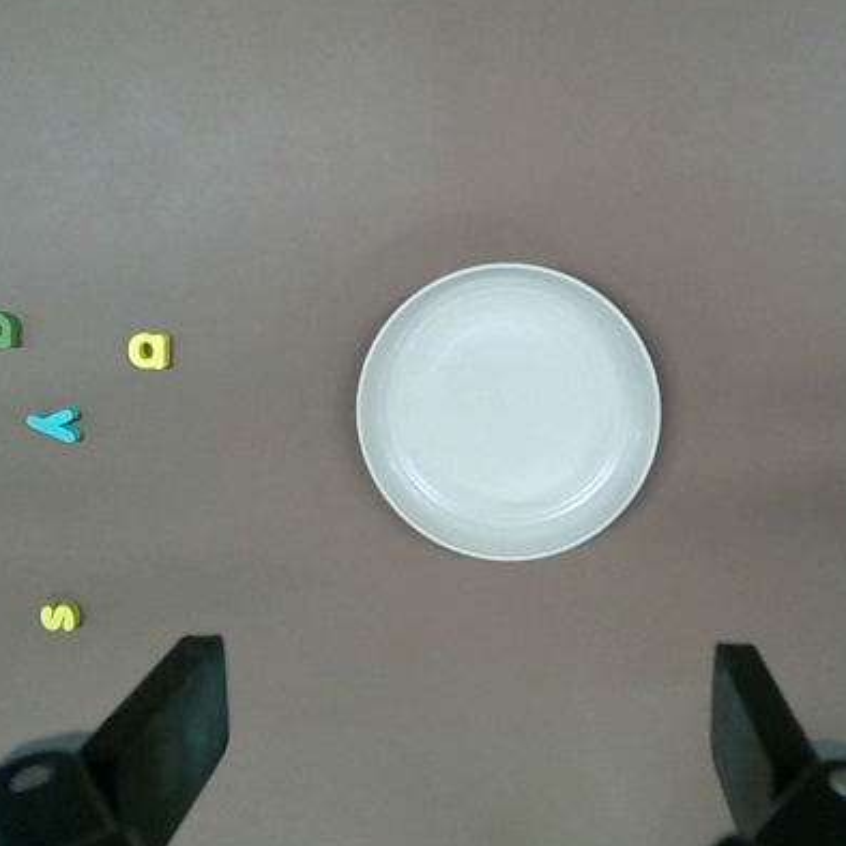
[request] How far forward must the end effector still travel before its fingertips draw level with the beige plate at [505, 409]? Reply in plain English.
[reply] 400 millimeters in the pointing direction.
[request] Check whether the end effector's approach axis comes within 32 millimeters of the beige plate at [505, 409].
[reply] Yes
